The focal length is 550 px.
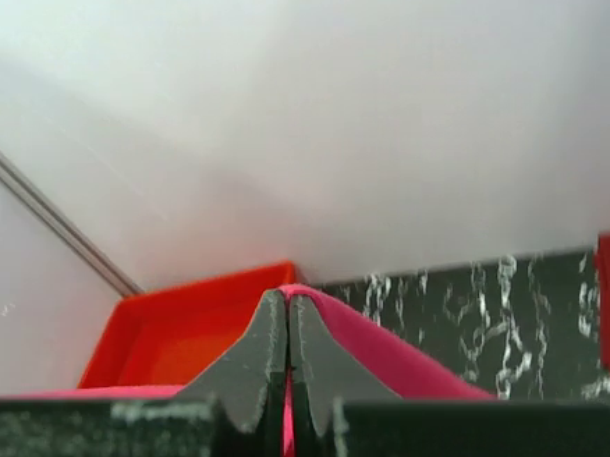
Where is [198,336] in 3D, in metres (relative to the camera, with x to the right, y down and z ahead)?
(-0.211, 0.214, 1.073)

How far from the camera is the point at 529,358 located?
729mm

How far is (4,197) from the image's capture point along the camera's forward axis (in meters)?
0.966

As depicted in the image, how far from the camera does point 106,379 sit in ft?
3.482

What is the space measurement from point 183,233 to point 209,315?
197 millimetres

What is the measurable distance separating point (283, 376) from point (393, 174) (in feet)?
2.349

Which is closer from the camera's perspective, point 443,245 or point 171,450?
point 171,450

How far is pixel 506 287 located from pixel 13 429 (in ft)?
2.811

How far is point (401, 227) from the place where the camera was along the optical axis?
862mm

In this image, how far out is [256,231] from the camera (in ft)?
3.108

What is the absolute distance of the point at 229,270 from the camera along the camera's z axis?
105.3cm

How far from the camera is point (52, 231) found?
1.039 meters

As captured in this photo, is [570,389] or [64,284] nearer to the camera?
[570,389]

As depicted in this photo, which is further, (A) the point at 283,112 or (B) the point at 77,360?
(B) the point at 77,360

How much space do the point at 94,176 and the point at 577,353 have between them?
791 mm

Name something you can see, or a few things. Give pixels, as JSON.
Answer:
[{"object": "pink cloth", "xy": [393, 353]}]

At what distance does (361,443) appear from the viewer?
1.30 inches

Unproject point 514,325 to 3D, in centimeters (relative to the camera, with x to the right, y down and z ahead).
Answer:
(29.6, 13.7, 77.4)
